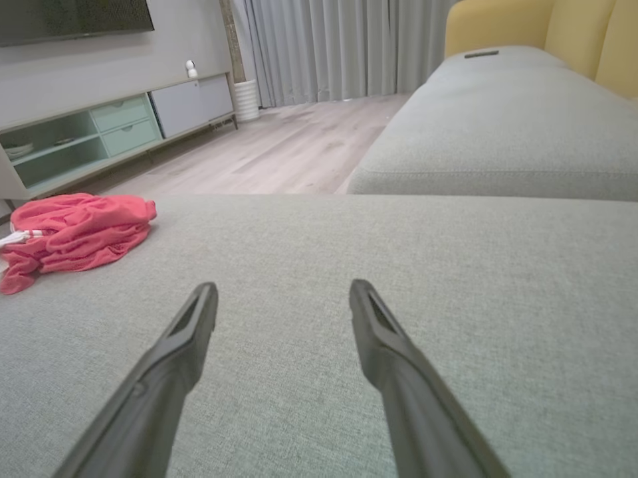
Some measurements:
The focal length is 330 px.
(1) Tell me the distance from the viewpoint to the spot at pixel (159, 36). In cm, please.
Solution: Around 266.1 centimeters.
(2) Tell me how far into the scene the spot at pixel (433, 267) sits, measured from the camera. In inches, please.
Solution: Close to 10.3 inches.
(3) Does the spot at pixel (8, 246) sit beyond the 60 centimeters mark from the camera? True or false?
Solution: false
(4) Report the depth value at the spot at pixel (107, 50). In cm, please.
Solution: 224.3 centimeters from the camera.
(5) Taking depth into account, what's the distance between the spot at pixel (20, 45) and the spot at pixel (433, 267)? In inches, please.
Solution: They're about 100.1 inches apart.
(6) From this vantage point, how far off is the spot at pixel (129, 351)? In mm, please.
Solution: Around 223 millimeters.
